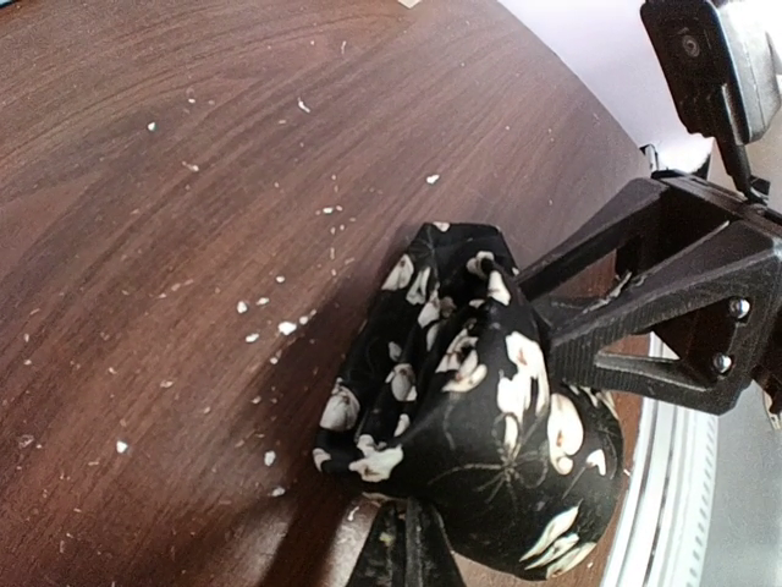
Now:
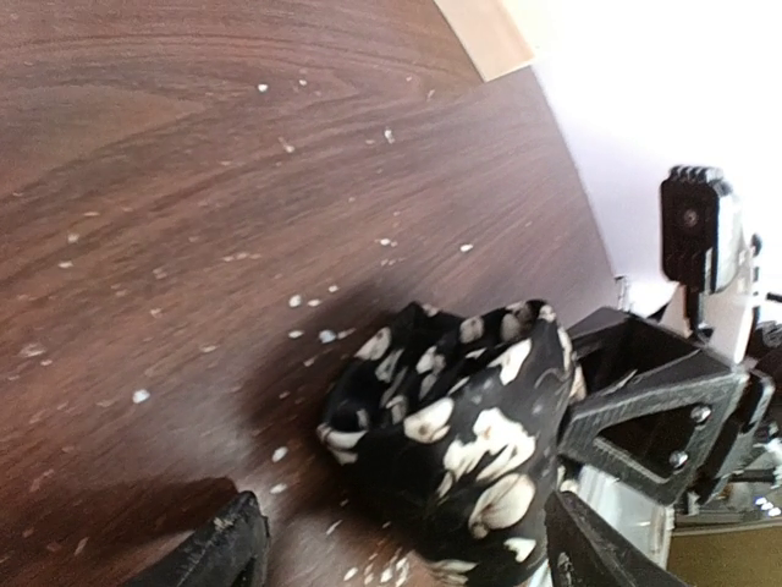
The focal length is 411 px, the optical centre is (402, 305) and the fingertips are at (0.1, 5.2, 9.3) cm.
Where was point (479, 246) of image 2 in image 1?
[450, 170]
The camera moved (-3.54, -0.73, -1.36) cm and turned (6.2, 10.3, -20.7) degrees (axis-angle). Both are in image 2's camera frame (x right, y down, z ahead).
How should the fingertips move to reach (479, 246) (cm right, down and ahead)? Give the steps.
Match in image 1: (450, 170)
Lens distortion: small
Without the rotation = (450, 170) rotated by (-6.2, -10.3, 20.7) degrees = (412, 230)
Shift in x = 412 - 479 = -67 px
Pixels from centre = 412 - 402 = 10 px
Depth = (focal length × move right - pixels from centre × move ahead) / shift = (411 × (-3.54) - 10 × (-1.36)) / (-67) = (-1454.94 - (-13.6)) / (-67) = -1441.34 / (-67) = 21.5 cm
Right of the camera = (x - centre x) × depth / focal length = (479 - 402) × 21.5 / 411 = 4.0 cm
Down from the camera = (y - centre y) × depth / focal length = (246 - 305) × 21.5 / 411 = -3.1 cm
From the fingertips = (right, down, depth) - fingertips = (4.0, -3.1, 21.5) - (0.1, 5.2, 9.3) = (3.9, -8.3, 12.2) cm
If I closed now, would that point be between the fingertips? no
